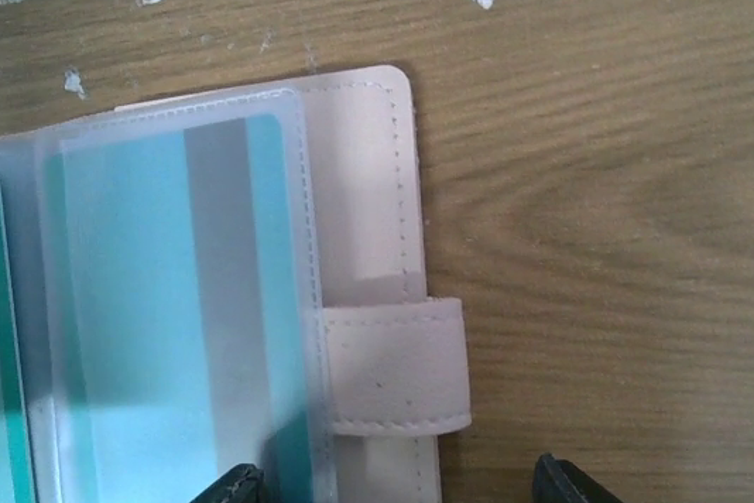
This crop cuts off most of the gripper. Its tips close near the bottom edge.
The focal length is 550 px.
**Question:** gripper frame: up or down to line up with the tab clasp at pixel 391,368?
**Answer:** up

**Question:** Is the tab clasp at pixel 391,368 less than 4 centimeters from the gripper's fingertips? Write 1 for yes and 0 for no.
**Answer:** 1

